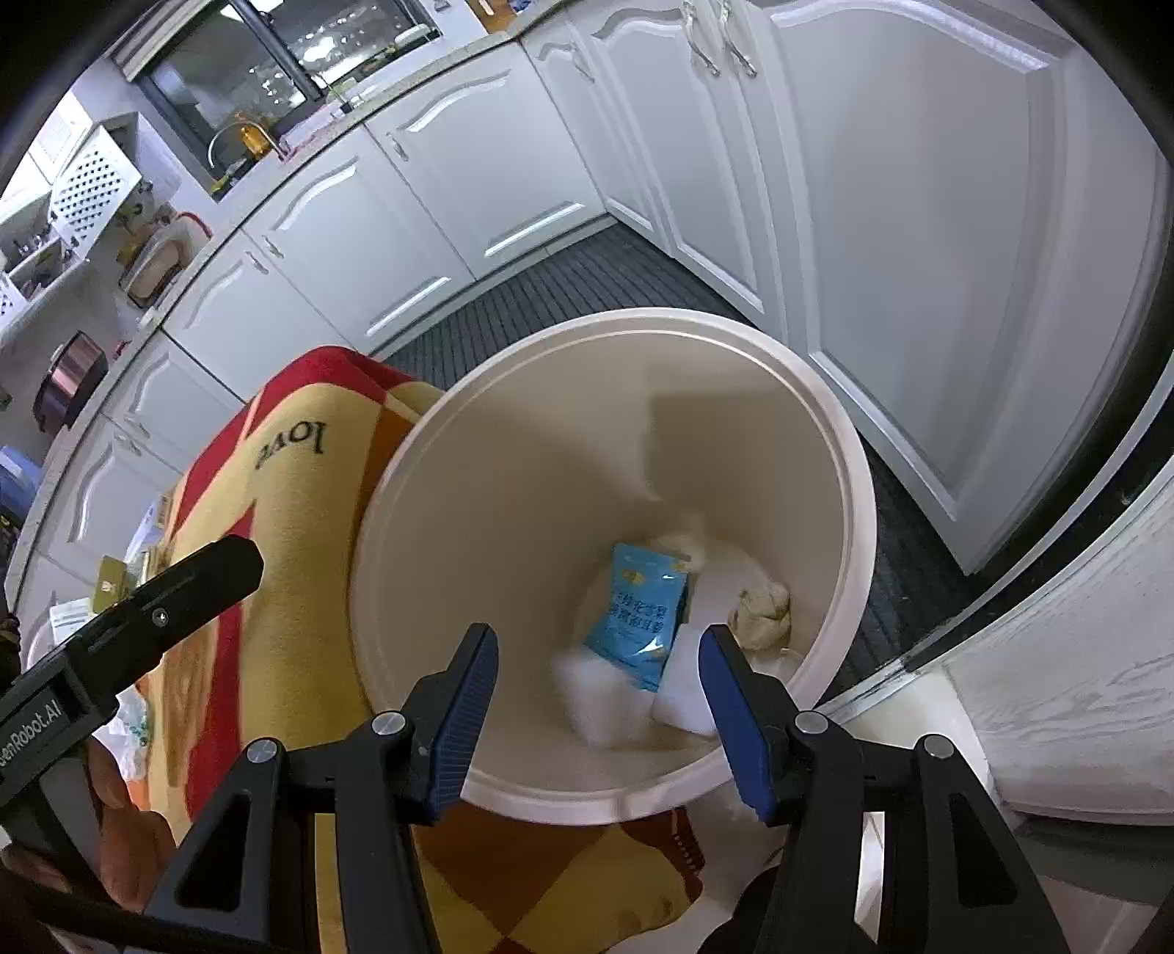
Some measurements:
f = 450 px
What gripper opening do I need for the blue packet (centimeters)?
6.4 cm

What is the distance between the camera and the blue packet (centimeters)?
39.3 cm

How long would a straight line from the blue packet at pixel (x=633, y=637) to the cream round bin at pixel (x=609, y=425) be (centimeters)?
18.8 cm

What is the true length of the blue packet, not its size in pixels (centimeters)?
11.2 cm

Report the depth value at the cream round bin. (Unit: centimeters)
31.9 cm

